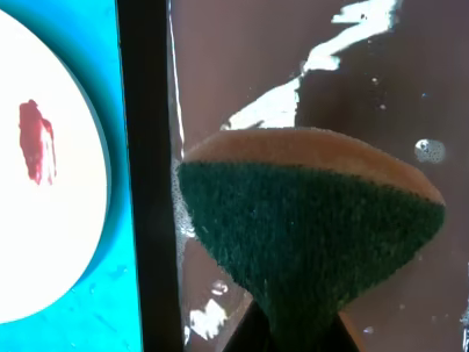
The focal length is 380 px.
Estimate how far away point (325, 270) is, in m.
0.068
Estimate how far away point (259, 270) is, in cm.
7.0
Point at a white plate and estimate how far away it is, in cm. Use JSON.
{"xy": [11, 229], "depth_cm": 22.5}
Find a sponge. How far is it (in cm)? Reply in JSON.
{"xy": [315, 212], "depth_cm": 6.7}
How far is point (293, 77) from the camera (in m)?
0.198
